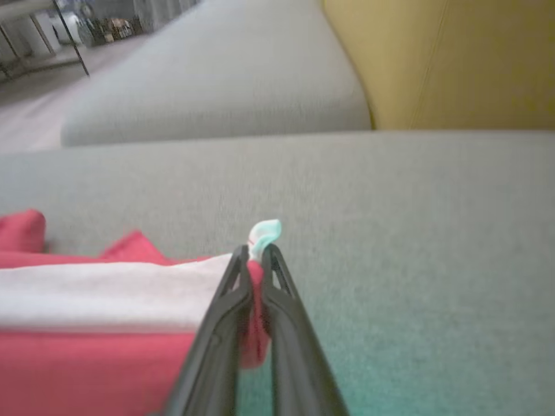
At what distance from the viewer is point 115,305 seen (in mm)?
113

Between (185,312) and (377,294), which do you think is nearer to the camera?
(185,312)

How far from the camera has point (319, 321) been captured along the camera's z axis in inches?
5.39

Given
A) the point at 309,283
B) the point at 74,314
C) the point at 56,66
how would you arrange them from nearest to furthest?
the point at 74,314, the point at 309,283, the point at 56,66

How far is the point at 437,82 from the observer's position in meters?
0.384

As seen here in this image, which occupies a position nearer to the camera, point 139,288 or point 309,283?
point 139,288

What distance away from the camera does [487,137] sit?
10.69 inches

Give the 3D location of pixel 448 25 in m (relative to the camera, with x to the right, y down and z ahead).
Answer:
(0.192, -0.206, 0.344)

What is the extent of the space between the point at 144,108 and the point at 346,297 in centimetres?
46.2

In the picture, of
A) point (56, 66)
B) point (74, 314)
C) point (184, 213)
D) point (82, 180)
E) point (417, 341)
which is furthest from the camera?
point (56, 66)

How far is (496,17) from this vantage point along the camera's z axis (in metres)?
0.326

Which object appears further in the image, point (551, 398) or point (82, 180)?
point (82, 180)

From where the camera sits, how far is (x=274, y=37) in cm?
64.0

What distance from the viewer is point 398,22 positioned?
0.410 metres

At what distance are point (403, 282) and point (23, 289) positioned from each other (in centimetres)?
18.5

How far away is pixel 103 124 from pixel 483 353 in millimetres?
556

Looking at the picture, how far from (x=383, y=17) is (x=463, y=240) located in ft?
1.396

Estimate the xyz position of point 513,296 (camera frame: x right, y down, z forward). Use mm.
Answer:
(118, 44, 145)

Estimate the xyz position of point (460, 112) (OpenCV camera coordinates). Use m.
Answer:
(0.238, -0.124, 0.397)

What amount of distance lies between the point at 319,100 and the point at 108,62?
91.58 inches

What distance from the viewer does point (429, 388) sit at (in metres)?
0.115

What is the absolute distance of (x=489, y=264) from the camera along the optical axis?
160 millimetres

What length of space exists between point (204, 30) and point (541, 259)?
0.830 m
